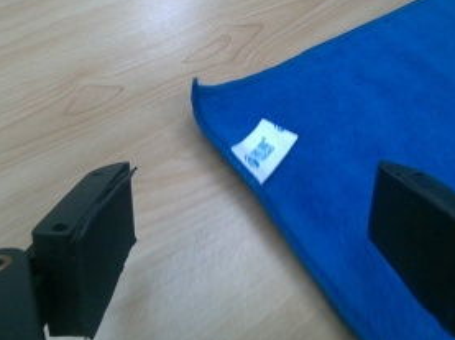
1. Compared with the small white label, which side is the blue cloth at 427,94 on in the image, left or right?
right
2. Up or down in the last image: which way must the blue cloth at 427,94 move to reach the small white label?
down
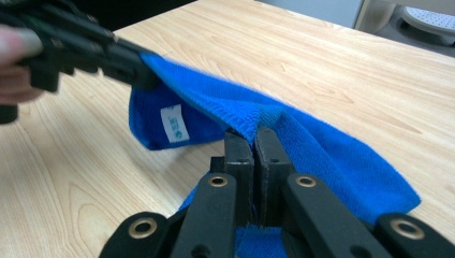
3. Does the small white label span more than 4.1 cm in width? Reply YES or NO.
NO
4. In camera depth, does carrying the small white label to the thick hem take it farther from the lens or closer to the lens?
closer
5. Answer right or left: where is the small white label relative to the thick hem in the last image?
left
